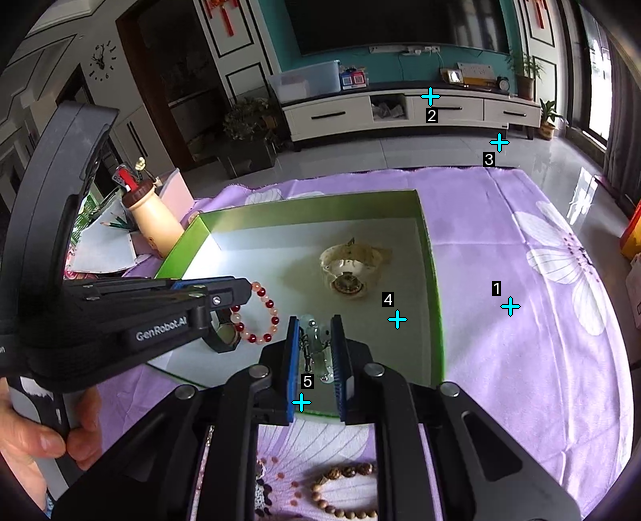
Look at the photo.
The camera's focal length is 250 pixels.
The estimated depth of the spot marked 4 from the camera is 21.3 cm.
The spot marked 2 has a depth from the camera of 125.3 cm.
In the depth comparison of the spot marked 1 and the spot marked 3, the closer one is the spot marked 1.
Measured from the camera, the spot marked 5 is 18.3 cm away.
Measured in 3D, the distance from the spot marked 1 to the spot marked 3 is 184.9 cm.
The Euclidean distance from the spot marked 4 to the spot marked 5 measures 11.3 cm.
